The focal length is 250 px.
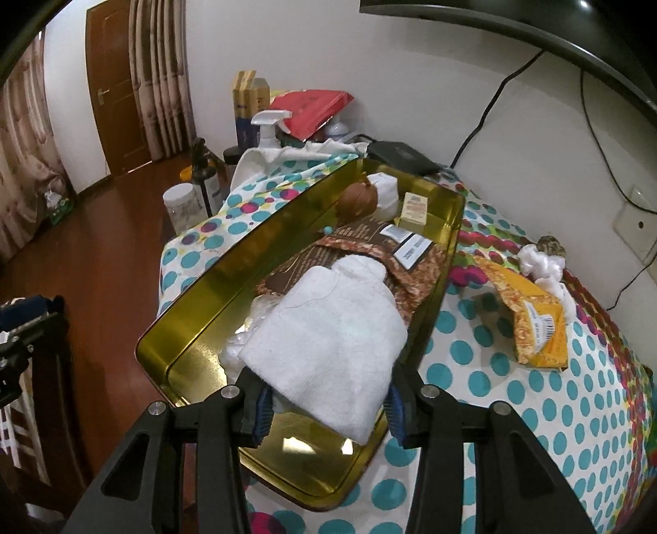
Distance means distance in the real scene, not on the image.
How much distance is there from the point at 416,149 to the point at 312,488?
552 mm

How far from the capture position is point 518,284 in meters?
0.189

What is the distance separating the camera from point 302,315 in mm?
92

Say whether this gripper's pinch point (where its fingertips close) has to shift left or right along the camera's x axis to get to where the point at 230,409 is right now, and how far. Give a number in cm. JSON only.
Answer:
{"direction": "left", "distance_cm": 3.2}

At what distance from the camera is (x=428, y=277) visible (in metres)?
0.179

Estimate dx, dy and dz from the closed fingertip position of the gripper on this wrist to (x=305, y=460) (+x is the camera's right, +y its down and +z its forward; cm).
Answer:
(-1.6, 8.4, 0.7)

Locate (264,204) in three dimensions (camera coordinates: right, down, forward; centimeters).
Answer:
(-8.4, -9.9, 32.1)

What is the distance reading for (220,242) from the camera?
27.0 centimetres

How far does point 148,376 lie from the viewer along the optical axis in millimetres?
114

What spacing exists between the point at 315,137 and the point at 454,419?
0.572 meters

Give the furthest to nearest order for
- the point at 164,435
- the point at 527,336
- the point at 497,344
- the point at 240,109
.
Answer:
the point at 240,109, the point at 497,344, the point at 527,336, the point at 164,435

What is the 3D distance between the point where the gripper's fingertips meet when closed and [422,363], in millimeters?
104

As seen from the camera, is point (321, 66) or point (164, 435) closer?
point (164, 435)

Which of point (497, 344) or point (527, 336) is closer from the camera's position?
point (527, 336)

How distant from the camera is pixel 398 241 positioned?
0.598ft

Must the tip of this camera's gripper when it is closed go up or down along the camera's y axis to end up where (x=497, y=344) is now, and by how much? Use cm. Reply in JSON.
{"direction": "down", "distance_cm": 2.7}

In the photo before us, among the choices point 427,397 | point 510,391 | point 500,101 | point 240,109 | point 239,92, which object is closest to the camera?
point 427,397

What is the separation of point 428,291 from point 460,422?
0.394ft

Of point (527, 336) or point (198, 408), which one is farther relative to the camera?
point (527, 336)

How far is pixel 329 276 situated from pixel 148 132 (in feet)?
8.913

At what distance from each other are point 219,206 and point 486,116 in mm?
552

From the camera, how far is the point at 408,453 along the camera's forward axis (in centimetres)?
14.2

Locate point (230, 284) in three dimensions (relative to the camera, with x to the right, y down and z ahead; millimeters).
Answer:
(-81, 4, 201)

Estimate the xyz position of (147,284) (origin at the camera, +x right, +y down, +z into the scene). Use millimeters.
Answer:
(-858, 28, 986)

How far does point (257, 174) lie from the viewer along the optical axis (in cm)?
40.7

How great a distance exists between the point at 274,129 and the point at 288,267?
380mm

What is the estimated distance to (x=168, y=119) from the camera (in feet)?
5.590
